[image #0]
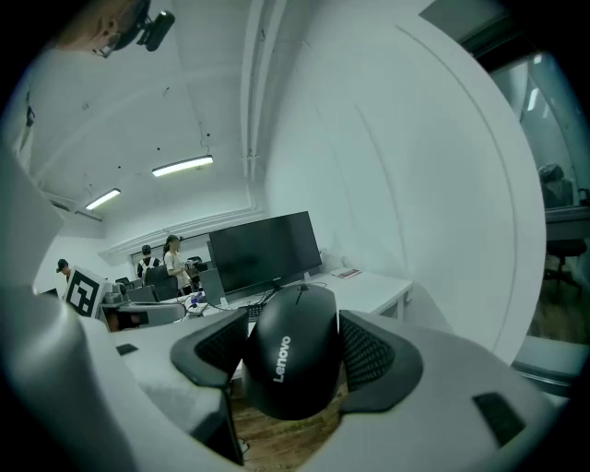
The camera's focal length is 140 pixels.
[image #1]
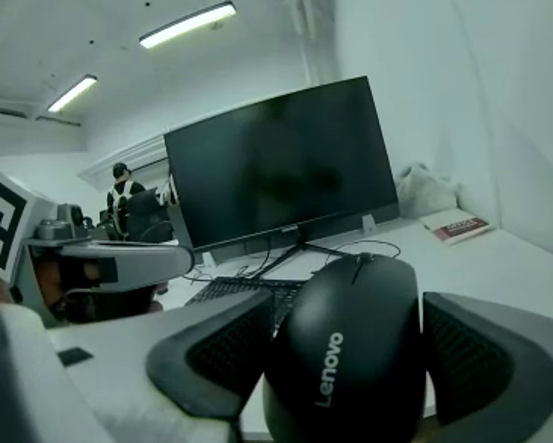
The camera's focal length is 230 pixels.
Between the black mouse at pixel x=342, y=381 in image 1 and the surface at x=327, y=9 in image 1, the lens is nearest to the black mouse at pixel x=342, y=381 in image 1.
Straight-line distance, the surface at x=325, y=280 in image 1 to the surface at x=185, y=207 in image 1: 0.63 m.
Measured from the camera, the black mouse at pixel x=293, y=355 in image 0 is 0.07 m away.
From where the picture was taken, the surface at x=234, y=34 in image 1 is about 2.50 m away.
